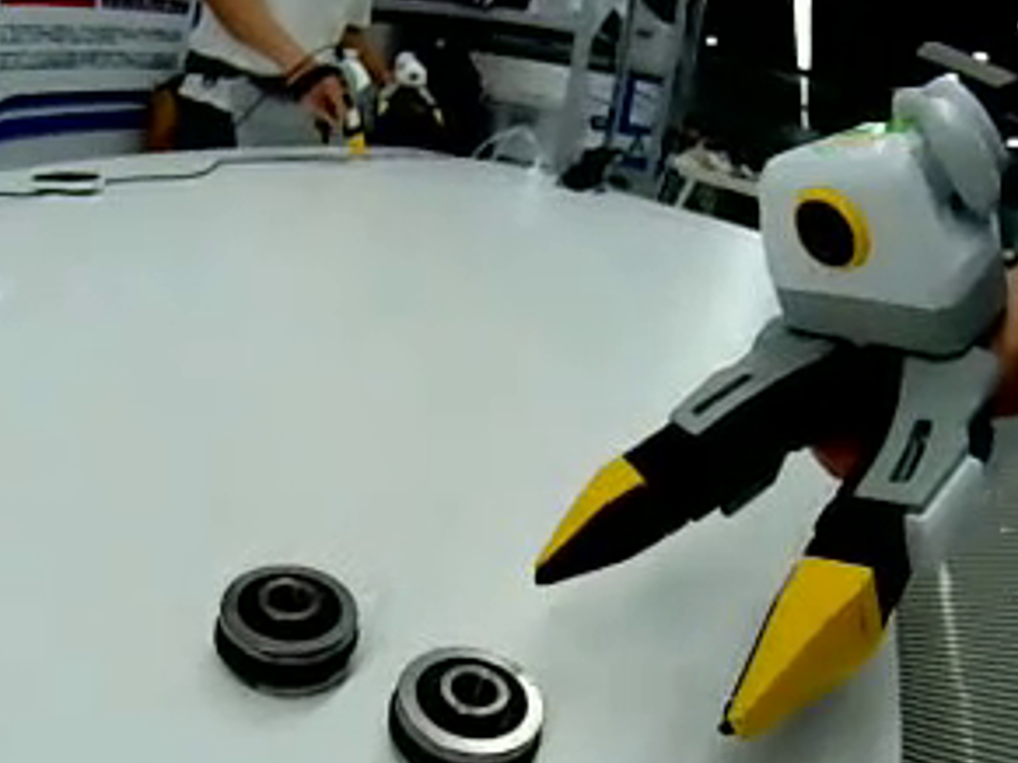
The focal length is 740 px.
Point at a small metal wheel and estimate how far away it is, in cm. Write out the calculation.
Position in the image: (288, 628)
Edge pixels: (215, 630), (355, 630)
Size in the image = 355 - 215 = 140 px
Actual size: about 4.1 cm
Depth = focal length * actual size / size in the image = 740 * 4.1 / 140 = 21.7 cm
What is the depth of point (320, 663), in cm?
20.6
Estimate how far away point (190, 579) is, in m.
0.25
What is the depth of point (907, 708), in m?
0.23
